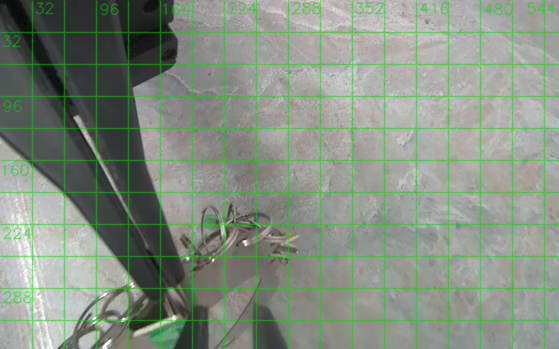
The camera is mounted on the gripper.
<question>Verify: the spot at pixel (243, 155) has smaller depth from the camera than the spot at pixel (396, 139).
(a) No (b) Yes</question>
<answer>b</answer>
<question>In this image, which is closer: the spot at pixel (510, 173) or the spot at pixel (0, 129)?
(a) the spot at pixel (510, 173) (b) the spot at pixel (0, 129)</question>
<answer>b</answer>
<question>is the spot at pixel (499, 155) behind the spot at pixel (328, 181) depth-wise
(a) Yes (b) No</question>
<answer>a</answer>
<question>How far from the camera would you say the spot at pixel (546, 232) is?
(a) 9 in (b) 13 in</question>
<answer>b</answer>
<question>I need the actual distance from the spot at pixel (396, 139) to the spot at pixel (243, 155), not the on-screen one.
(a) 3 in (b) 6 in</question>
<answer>b</answer>
